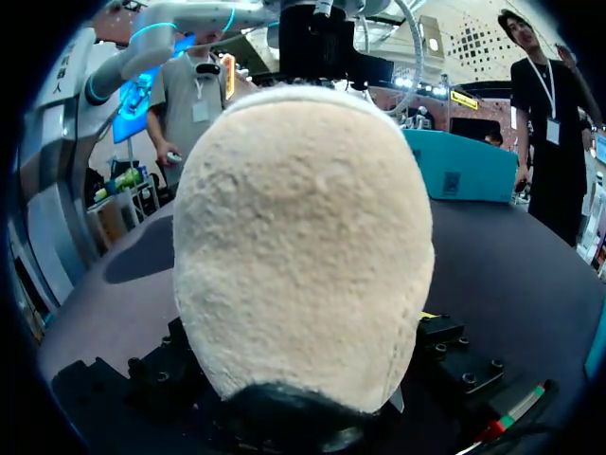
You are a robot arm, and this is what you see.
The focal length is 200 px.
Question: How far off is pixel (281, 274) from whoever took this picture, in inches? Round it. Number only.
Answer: 2

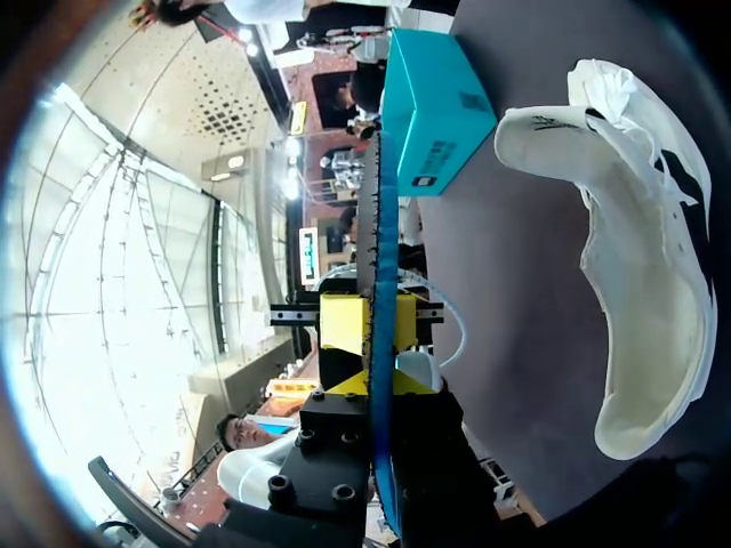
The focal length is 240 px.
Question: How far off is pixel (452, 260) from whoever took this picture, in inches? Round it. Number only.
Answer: 24

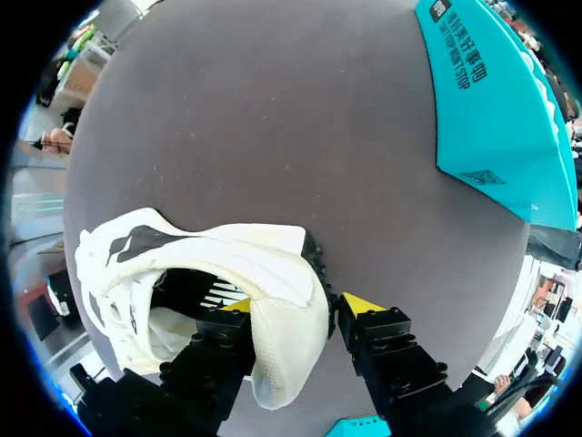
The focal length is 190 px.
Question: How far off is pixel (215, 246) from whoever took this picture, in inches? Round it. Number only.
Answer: 3

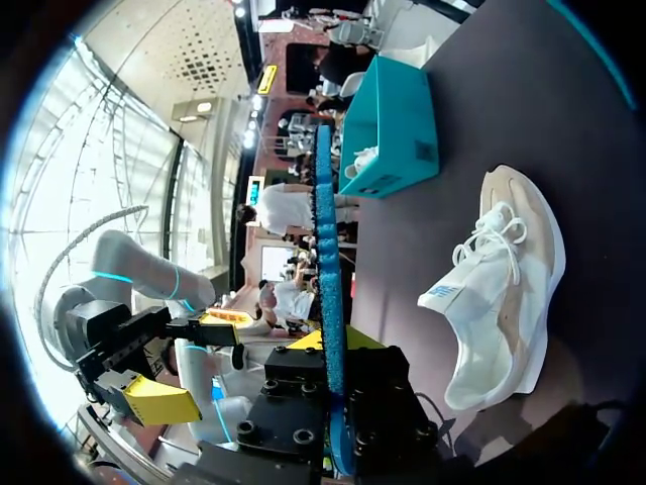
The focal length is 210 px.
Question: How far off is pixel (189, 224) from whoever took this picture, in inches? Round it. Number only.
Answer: 217

